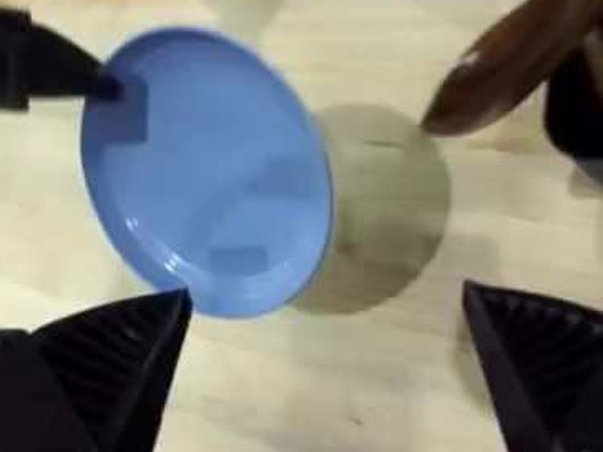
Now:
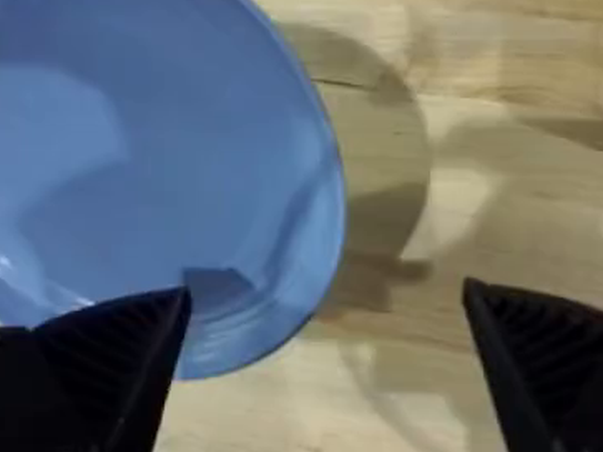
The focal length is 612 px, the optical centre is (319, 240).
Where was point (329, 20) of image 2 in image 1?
[379, 101]
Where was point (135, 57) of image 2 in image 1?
[222, 109]
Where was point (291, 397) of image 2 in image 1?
[342, 379]
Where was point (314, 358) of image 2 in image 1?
[360, 347]
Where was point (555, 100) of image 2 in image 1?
[540, 148]
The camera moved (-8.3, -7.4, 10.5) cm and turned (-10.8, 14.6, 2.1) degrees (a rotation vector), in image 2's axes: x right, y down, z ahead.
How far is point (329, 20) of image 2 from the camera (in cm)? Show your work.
In image 1: (379, 101)
Lens distortion: small
With the camera's turn undone = (379, 101) rotated by (10.8, -14.6, -2.1) degrees = (213, -29)
Parallax in x = 213 − 329 = -116 px
Pixels from centre = 213 − 319 = -106 px
Depth = (focal length × move right − pixels from centre × move ahead) ÷ parallax = (612 × (-8.3) − (-106) × 10.5) ÷ (-116) = (-5079.6 − (-1113)) ÷ (-116) = -3966.6 ÷ (-116) = 34.2 cm
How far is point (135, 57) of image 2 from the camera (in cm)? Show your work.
In image 1: (222, 109)
Lens distortion: small
With the camera's turn undone = (222, 109) rotated by (10.8, -14.6, -2.1) degrees = (31, -28)
Parallax in x = 31 − 135 = -104 px
Pixels from centre = 31 − 319 = -288 px
Depth = (focal length × move right − pixels from centre × move ahead) ÷ parallax = (612 × (-8.3) − (-288) × 10.5) ÷ (-104) = (-5079.6 − (-3024)) ÷ (-104) = -2055.6 ÷ (-104) = 19.8 cm
